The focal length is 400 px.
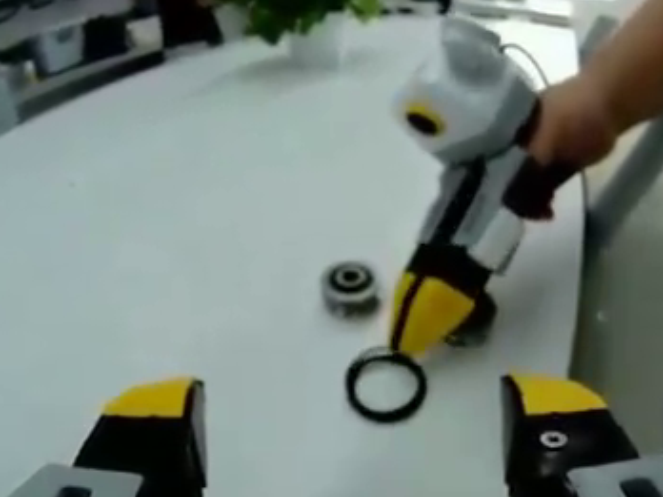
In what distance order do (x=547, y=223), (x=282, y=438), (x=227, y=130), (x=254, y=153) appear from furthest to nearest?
(x=227, y=130)
(x=254, y=153)
(x=547, y=223)
(x=282, y=438)

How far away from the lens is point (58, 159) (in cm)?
56.5

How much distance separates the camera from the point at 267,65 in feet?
3.040

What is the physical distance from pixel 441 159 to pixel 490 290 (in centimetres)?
10.5

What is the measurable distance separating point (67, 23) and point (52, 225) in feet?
6.417

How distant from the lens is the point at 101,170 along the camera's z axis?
50.7cm

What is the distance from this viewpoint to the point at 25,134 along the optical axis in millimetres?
728

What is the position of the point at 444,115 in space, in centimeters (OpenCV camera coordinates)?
(6.4, -7.4, 21.4)

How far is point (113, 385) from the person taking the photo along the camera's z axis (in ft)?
0.771

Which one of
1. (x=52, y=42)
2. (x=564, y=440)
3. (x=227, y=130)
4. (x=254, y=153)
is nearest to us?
(x=564, y=440)

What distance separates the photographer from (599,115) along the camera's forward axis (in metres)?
0.210

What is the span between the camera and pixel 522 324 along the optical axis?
0.831 ft

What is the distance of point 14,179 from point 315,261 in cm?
56.6

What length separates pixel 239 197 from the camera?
1.363 feet

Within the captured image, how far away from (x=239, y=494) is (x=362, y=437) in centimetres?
7.4

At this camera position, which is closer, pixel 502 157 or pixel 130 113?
pixel 502 157

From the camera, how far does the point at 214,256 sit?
33.9 centimetres

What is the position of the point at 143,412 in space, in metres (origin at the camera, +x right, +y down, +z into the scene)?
(-0.047, 0.043, 0.089)

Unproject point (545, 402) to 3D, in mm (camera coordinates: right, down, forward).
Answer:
(54, 42, 89)

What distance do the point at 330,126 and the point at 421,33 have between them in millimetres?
924

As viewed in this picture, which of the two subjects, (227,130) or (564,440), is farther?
(227,130)

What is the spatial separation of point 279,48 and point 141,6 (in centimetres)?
182.6
